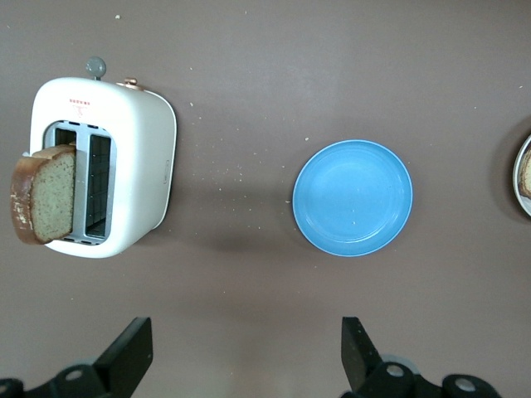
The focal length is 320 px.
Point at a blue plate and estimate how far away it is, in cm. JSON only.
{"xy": [353, 198], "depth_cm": 54.8}
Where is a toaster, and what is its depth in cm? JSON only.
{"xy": [133, 158], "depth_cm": 38.7}
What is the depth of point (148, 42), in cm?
50.0
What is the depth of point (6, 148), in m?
0.54
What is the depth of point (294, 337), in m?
0.62
